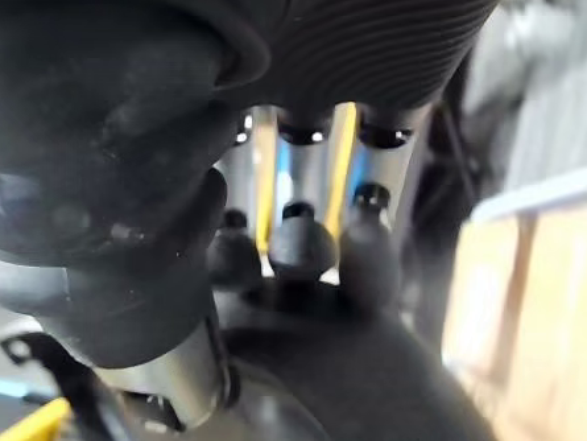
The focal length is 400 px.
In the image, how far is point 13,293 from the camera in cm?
7.1

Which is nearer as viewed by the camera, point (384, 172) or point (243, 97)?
point (243, 97)

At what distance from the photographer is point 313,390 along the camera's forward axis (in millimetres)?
109

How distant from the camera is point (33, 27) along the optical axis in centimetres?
4.2

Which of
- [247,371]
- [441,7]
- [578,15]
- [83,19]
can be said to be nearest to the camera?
[83,19]

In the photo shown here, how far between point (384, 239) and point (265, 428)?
6.9 cm

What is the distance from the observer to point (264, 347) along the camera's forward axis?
11.4 centimetres

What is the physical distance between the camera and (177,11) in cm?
5.1

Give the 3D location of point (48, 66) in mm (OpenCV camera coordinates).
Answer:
(-28, -18, 44)

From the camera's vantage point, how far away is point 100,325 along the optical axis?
78 millimetres

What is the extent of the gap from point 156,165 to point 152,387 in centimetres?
6.4

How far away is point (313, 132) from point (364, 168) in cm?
2.0

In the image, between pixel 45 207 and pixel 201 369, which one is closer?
pixel 45 207

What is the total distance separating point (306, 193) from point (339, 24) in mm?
71

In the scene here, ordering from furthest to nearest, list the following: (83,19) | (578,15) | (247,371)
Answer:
(578,15), (247,371), (83,19)

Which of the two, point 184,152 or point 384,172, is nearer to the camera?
point 184,152

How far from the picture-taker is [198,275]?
0.273ft

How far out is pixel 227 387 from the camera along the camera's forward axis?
0.356 feet

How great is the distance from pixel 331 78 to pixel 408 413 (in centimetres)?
9.5

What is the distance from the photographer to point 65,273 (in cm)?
6.8

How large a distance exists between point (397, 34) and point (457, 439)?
0.112 metres

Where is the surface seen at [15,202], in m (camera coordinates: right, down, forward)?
(-0.039, -0.003, 0.052)

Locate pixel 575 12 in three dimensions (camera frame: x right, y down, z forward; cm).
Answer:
(74.3, -54.7, 122.5)
